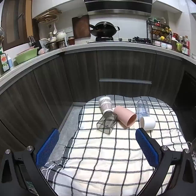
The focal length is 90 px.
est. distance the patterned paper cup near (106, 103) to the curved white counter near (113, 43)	59.3 centimeters
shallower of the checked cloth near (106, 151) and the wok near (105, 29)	the checked cloth
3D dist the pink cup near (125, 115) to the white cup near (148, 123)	11.4 centimeters
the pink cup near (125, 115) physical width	6.9 centimeters
